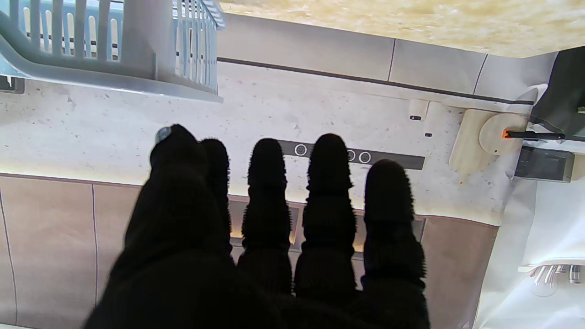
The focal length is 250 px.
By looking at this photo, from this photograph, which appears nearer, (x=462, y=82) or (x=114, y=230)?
(x=462, y=82)

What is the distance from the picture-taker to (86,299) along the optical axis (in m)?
0.74

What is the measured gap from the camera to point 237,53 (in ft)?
1.85

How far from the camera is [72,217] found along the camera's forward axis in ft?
2.20

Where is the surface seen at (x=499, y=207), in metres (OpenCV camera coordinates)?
(0.587, 0.099, 0.655)

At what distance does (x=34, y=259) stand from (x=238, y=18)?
85.7 centimetres

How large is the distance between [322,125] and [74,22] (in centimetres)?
48.8

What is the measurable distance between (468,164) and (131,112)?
867 mm

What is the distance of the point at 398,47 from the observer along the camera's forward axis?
22.43 inches

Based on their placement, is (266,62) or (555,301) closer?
(266,62)

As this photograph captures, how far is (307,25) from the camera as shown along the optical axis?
21.74 inches

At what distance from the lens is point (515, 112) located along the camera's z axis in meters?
0.60

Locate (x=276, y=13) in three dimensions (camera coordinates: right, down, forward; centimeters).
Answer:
(-0.4, -30.5, 48.1)

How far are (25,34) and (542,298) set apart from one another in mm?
1959

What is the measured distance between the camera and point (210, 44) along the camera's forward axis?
394mm

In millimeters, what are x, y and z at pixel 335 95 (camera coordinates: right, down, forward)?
(135, -177, 590)

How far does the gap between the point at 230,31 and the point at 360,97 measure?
1.096 ft

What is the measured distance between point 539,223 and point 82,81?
5.283 feet

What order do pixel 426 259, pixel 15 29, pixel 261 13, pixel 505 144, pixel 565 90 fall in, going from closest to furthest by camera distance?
pixel 15 29 < pixel 261 13 < pixel 505 144 < pixel 426 259 < pixel 565 90

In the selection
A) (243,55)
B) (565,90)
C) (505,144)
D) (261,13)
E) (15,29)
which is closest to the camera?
(15,29)

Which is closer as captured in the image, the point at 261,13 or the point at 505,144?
the point at 261,13

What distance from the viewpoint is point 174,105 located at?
0.60m

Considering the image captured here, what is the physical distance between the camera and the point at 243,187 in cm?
65.1
